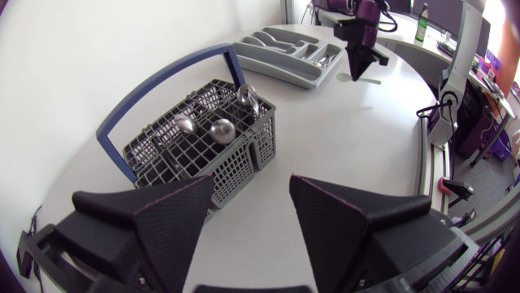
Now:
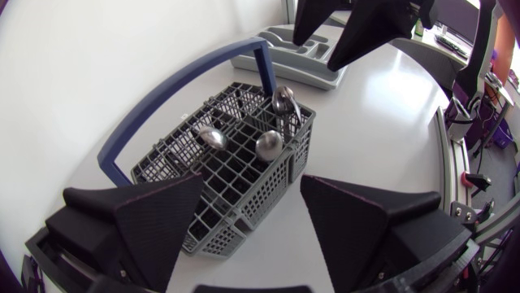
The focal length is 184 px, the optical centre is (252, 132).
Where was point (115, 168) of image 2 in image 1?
[108, 141]
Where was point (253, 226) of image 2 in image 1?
[219, 204]
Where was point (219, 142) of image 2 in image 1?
[190, 127]
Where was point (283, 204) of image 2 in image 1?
[250, 189]
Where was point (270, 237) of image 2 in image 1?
[234, 216]
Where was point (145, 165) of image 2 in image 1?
[134, 145]
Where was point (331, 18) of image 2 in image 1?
[329, 18]
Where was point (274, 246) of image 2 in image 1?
[237, 225]
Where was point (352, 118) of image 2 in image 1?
[328, 116]
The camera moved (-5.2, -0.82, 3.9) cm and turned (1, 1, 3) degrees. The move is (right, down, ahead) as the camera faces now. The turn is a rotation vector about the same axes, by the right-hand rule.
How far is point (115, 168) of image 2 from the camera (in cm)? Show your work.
Match in image 1: (108, 141)
Lens distortion: too large to triangulate
Depth ≈ 11.5 cm
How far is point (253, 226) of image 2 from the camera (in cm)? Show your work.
Match in image 1: (219, 204)
Lens distortion: too large to triangulate
Depth ≈ 23.2 cm
